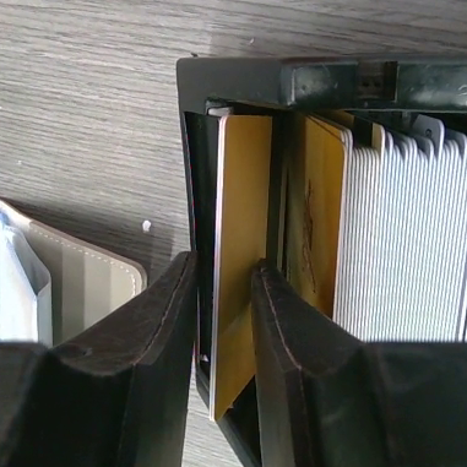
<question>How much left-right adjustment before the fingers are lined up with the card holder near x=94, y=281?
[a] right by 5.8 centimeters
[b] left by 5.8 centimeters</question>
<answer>[b]</answer>
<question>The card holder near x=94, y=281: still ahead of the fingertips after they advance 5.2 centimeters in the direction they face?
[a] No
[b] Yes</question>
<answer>[a]</answer>
